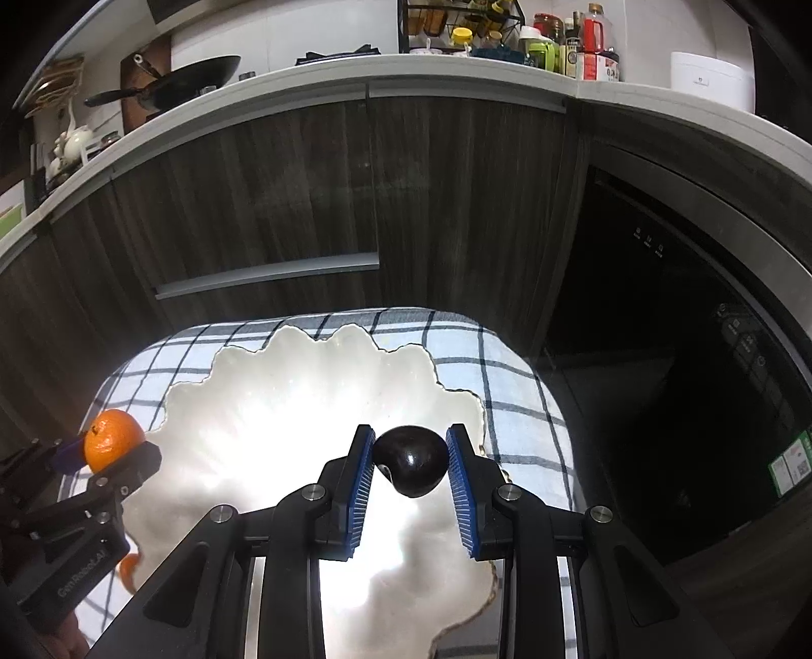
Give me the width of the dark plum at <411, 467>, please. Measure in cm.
Just about 2.5 centimeters.
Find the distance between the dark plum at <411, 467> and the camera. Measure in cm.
About 10.4 centimeters.
